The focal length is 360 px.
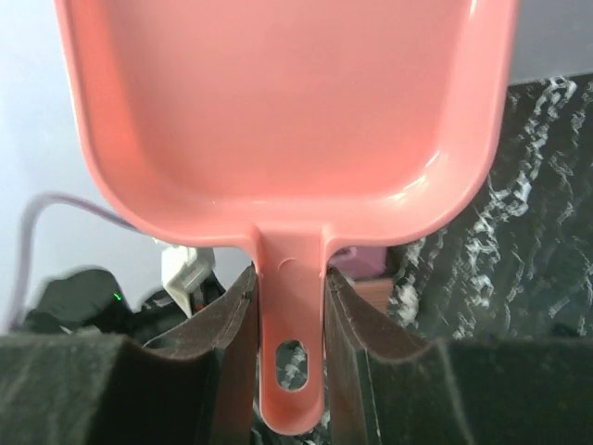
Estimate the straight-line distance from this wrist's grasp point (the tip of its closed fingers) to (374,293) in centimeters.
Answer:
50.5

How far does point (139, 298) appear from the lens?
2.822 ft

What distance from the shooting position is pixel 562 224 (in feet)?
1.428

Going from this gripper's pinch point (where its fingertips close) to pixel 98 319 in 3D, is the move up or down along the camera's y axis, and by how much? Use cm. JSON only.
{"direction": "down", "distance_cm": 6.3}

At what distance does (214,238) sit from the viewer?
0.409ft

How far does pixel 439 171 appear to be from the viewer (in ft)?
0.465

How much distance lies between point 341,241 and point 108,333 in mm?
298

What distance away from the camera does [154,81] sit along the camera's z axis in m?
0.132

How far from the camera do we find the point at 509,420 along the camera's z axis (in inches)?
1.18

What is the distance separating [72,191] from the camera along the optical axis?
72.7 cm

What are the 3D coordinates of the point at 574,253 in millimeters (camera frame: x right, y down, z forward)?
(319, 31, 413)

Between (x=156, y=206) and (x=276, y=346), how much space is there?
2.70 inches

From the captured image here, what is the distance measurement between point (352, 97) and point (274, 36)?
0.035 metres

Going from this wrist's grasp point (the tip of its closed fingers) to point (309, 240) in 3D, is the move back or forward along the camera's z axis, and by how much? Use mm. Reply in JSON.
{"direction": "back", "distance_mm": 19}

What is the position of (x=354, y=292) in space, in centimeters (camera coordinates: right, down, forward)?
(1.8, 2.0, 11.1)

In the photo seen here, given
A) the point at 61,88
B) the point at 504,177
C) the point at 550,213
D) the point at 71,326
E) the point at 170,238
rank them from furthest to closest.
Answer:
the point at 61,88
the point at 504,177
the point at 550,213
the point at 71,326
the point at 170,238

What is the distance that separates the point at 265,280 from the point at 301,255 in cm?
1.6

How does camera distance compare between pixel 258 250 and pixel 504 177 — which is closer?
pixel 258 250

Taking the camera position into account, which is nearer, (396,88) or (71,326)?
(396,88)

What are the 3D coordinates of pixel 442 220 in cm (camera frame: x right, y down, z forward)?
(5.1, -0.2, 12.7)

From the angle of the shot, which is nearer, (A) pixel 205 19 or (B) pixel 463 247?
(A) pixel 205 19

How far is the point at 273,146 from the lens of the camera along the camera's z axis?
142 mm

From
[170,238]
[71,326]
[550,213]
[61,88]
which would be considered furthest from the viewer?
[61,88]

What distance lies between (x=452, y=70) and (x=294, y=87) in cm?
5.8

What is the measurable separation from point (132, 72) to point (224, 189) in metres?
0.054

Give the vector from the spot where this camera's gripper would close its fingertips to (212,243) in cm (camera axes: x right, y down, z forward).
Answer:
(-2.7, -1.4, -2.4)

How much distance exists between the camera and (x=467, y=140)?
0.131m
